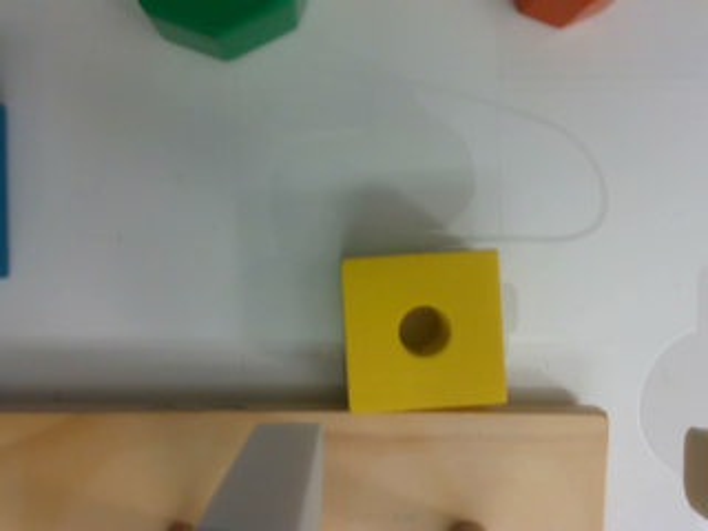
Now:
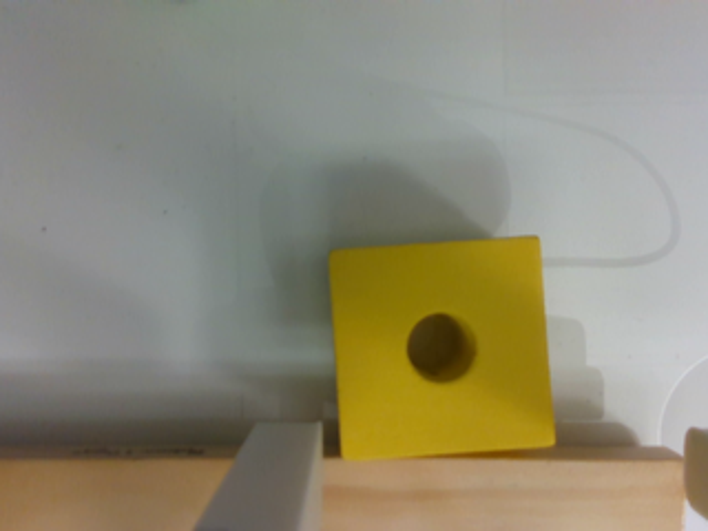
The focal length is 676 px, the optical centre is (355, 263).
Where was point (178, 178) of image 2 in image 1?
[222, 196]
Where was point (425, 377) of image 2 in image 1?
[412, 352]
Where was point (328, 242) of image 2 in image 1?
[338, 247]
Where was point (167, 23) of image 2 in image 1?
[213, 74]
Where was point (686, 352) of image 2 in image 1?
[614, 333]
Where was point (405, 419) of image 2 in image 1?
[397, 383]
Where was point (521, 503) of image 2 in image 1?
[482, 445]
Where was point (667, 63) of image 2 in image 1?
[606, 107]
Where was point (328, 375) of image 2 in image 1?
[338, 349]
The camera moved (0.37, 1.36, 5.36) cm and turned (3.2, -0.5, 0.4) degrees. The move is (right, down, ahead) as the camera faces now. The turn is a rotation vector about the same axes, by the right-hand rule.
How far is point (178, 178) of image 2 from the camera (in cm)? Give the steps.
Match in image 1: (222, 196)
Lens distortion: small
Corrected for the turn = (222, 196) rotated by (-3.2, 0.5, -0.4) degrees = (228, 235)
Parallax in y = 235 - 178 = 57 px
Pixels from centre = 235 - 263 = -28 px
Depth = (focal length × move down - pixels from centre × move ahead) / parallax = (676 × 1.36 - (-28) × 5.36) / 57 = (919.36 - (-150.08)) / 57 = 1069.44 / 57 = 18.8 cm
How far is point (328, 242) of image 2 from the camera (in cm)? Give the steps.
Match in image 1: (338, 247)
Lens distortion: small
Corrected for the turn = (338, 247) rotated by (-3.2, 0.5, -0.4) degrees = (344, 285)
Parallax in y = 285 - 242 = 43 px
Pixels from centre = 285 - 263 = 22 px
Depth = (focal length × move down - pixels from centre × move ahead) / parallax = (676 × 1.36 - 22 × 5.36) / 43 = (919.36 - 117.92) / 43 = 801.44 / 43 = 18.6 cm
